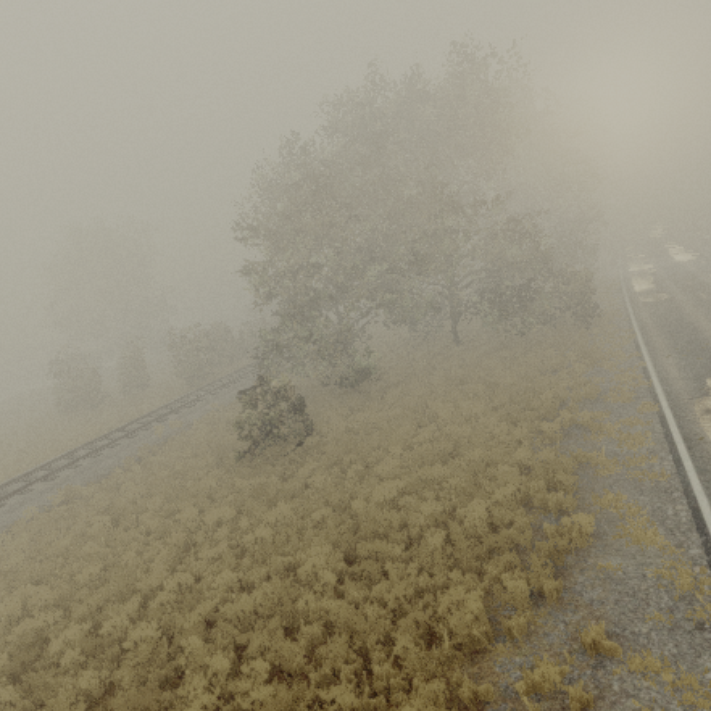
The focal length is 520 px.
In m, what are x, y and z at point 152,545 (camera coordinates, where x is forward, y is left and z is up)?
(14.06, 5.42, -5.04)

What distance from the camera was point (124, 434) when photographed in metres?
24.3

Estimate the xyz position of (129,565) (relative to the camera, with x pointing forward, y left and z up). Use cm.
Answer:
(1331, 569, -525)

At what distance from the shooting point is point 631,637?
8.01m

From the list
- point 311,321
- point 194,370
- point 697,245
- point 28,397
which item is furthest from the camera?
point 697,245

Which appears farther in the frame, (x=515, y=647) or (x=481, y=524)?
(x=481, y=524)

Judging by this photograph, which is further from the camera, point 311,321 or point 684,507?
point 311,321

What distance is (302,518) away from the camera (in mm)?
14142

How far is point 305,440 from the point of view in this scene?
18684 millimetres

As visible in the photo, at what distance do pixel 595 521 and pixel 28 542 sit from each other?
15603 mm

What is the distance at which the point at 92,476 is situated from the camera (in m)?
20.6

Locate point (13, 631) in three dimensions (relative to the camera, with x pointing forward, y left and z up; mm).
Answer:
(12049, 7746, -6214)

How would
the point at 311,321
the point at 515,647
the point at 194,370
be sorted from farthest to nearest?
the point at 194,370
the point at 311,321
the point at 515,647

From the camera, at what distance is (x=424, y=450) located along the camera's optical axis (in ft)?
50.2

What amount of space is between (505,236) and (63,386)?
29550mm

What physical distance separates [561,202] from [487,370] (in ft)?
67.7

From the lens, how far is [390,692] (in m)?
8.08

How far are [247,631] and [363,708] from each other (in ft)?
10.9

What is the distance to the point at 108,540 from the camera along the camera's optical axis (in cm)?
1505

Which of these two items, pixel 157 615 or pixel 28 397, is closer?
pixel 157 615
